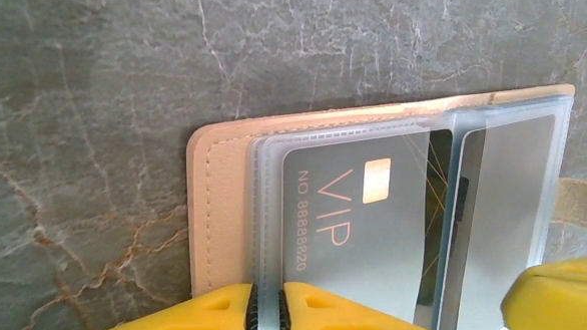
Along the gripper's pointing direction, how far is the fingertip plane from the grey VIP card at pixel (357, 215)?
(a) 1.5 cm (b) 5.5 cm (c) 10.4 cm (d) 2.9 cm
a
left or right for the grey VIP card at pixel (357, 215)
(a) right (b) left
a
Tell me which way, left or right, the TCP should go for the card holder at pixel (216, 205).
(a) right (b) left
b
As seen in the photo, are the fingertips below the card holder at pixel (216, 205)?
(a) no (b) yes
b
